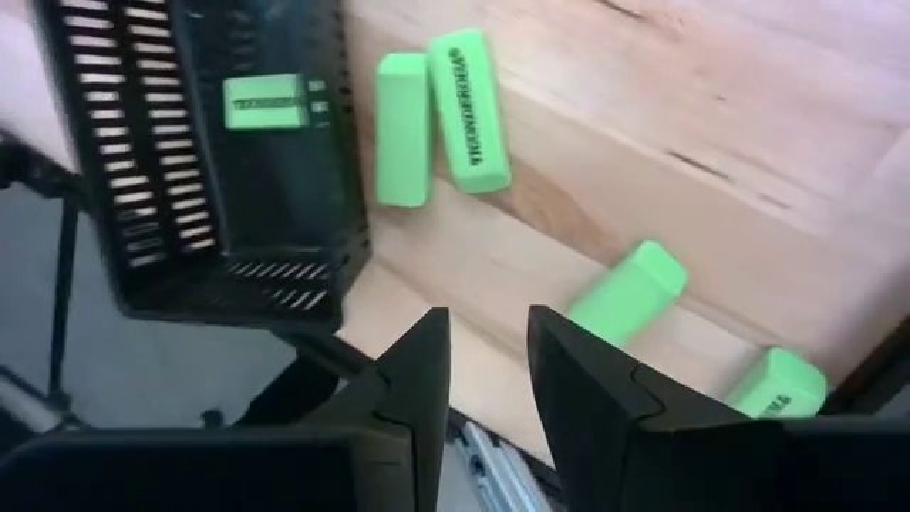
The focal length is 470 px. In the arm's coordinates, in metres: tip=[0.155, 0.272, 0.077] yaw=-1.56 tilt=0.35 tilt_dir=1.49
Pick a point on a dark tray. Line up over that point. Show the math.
Dark tray: at (213, 157)
Spot straight below the gripper: (553, 232)
Gap right in the picture ≈ -0.168 m
Gap up in the picture ≈ 0.024 m
Picture right, in the arm's axes = (cos(yaw), sin(yaw)) = (cos(-1.56), sin(-1.56)) = (0.011, -1.000)
Picture up, in the arm's axes = (-sin(yaw), cos(yaw)) = (1.000, 0.011)
Move = gap right * picture right + gap up * picture up = -0.168 * (0.011, -1.000) + 0.024 * (1.000, 0.011) = (0.022, 0.168) m
New position = tip + move = (0.155, 0.272) + (0.022, 0.168) = (0.177, 0.440) m
Distance to move = sqrt(0.022^2 + 0.168^2) = 0.169 m
Lined up before the move (within 0.02 m)? 0.169 >= 0.02, so no
